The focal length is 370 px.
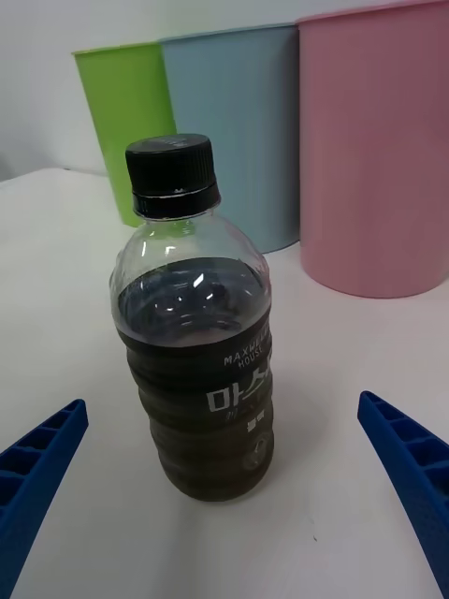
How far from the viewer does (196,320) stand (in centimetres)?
13.4

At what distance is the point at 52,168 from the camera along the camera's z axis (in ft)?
2.886

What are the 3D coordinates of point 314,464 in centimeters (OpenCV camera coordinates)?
(5.6, 9.6, 21.6)

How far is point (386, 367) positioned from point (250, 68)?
0.899 feet

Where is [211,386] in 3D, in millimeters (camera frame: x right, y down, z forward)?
(-3, 33, 147)

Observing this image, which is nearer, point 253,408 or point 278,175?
point 253,408

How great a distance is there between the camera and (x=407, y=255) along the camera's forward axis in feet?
1.016

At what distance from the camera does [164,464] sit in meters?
0.203

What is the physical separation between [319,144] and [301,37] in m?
0.078

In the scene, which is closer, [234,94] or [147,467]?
[147,467]

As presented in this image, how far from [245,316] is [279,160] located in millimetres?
276

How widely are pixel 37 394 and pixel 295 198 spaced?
1.033 feet

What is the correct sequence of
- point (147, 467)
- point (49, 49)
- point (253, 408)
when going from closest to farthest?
point (253, 408), point (147, 467), point (49, 49)

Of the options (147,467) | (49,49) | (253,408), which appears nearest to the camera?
(253,408)

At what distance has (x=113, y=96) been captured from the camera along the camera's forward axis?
0.424m

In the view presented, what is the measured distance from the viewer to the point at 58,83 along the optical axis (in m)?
0.716

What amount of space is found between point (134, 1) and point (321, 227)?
461 mm

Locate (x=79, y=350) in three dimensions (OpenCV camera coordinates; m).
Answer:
(-0.123, 0.042, 0.322)

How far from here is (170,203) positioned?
12.3cm

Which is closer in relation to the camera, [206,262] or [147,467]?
[206,262]

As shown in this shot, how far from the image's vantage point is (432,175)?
270 mm

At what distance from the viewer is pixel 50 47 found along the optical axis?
0.680 meters

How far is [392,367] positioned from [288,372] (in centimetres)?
7.6
